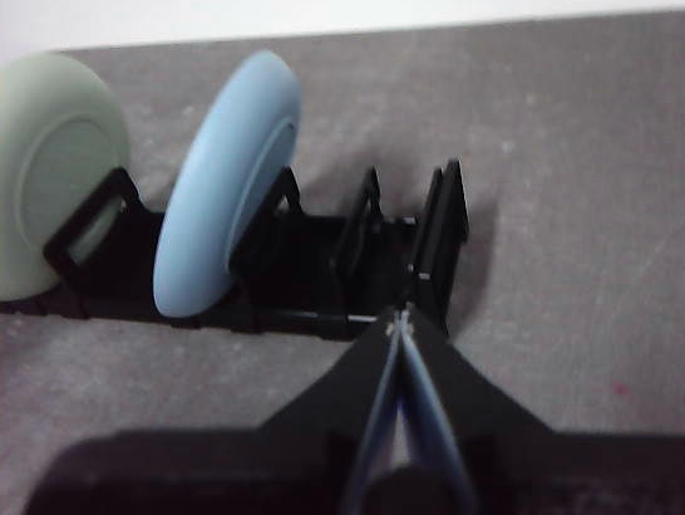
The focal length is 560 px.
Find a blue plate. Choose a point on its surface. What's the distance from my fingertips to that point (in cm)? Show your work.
Where the fingertips would meet: pixel (401, 321), depth: about 13.4 cm
Blue plate: pixel (242, 147), depth: about 32.8 cm
Forward = object depth - fingertip depth = 32.8 - 13.4 = 19.4 cm
Right of the fingertips: about -9.2 cm
Down from the fingertips: about -6.3 cm
Distance = sqrt(forward^2 + right^2 + down^2) = sqrt(19.4^2 + (-9.2)^2 + (-6.3)^2) = 22.4 cm
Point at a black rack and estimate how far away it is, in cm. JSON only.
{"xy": [318, 275], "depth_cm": 44.8}
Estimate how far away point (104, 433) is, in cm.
38.7
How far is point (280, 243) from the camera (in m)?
0.465
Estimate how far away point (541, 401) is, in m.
0.352
